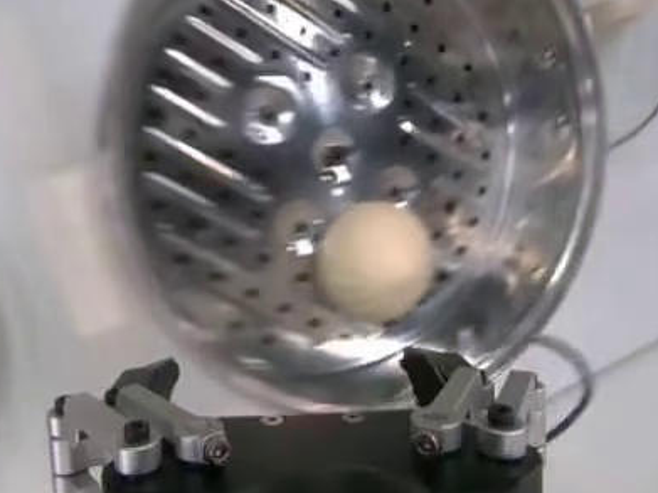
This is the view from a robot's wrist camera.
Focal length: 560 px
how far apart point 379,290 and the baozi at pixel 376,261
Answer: 17 mm
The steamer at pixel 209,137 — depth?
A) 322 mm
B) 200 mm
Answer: A)
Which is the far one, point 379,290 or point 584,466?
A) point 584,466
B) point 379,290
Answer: A)
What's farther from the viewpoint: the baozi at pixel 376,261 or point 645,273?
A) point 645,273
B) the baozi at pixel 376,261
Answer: A)
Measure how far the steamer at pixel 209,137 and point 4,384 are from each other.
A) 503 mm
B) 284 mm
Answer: B)
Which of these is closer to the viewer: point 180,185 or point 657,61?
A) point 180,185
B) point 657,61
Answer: A)
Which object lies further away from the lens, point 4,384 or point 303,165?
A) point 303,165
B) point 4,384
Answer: B)
